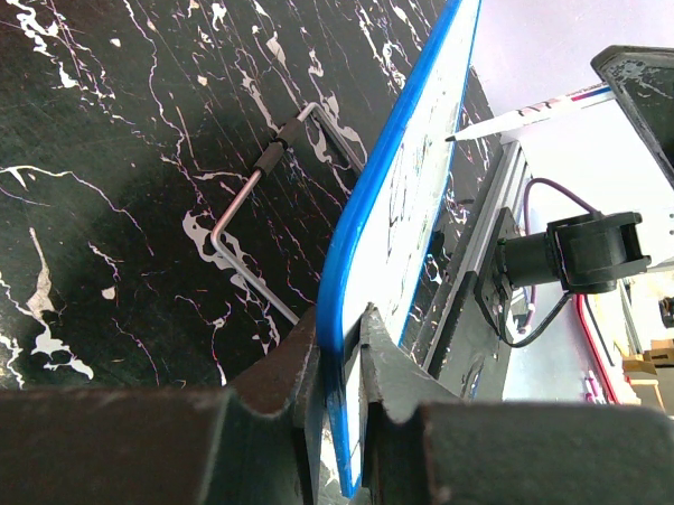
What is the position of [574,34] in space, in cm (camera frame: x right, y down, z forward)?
(34.4, -31.5, 62.5)

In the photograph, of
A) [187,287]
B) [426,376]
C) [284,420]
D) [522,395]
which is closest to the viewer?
[284,420]

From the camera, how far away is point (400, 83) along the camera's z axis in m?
0.455

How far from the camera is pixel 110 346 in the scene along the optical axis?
186 mm

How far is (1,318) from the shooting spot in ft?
0.525

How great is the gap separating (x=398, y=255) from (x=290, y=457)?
0.131m

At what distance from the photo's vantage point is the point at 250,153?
0.272 metres

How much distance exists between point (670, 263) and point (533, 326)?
0.197 m

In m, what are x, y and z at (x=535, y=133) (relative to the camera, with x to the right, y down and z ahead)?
(0.344, -0.205, 0.749)

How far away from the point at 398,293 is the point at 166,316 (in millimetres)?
114

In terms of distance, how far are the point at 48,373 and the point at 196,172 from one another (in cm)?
12.0

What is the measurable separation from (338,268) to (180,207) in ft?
0.509

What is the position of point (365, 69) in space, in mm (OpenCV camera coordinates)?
(27, -168, 405)

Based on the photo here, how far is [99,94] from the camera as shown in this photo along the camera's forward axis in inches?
8.13

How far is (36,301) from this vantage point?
169mm

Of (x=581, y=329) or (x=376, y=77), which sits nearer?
(x=376, y=77)

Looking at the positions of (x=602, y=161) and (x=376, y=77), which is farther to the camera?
(x=602, y=161)

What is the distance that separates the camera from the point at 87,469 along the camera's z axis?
3.1 cm

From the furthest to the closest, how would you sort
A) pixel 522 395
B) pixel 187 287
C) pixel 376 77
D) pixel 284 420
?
1. pixel 522 395
2. pixel 376 77
3. pixel 187 287
4. pixel 284 420

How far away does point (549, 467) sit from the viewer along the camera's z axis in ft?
0.099

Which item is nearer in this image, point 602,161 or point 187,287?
point 187,287

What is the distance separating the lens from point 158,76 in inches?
9.19

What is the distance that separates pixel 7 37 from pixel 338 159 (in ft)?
0.693
